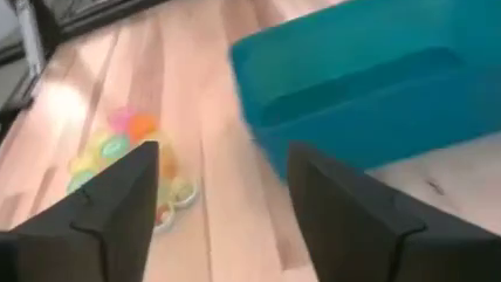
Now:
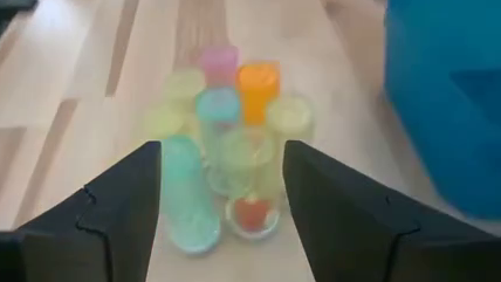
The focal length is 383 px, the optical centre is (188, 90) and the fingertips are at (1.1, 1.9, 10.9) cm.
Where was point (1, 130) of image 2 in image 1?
[6, 198]
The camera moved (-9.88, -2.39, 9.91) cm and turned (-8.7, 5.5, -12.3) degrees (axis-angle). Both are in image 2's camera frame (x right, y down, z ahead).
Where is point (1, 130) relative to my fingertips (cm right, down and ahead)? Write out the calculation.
Same point in image 1: (6, 198)
Lens distortion: small
Corrected for the turn = (6, 198) rotated by (8.7, -5.5, 12.3) degrees = (-50, 96)
Shift in x = -50 - 1 = -51 px
Pixels from centre = -50 - 188 = -238 px
Depth = (focal length * move right - pixels from centre * move ahead) / shift = (383 * (-9.88) - (-238) * 9.91) / (-51) = (-3784.04 - (-2358.58)) / (-51) = -1425.46 / (-51) = 28.0 cm
Right of the camera = (x - centre x) * depth / focal length = (1 - 188) * 28.0 / 383 = -13.7 cm
Down from the camera = (y - centre y) * depth / focal length = (130 - 90) * 28.0 / 383 = 2.9 cm
From the fingertips = (right, down, depth) - fingertips = (-13.7, 2.9, 28.0) - (1.1, 1.9, 10.9) = (-14.8, 1.0, 17.1) cm
Is that point where the fingertips would close? no
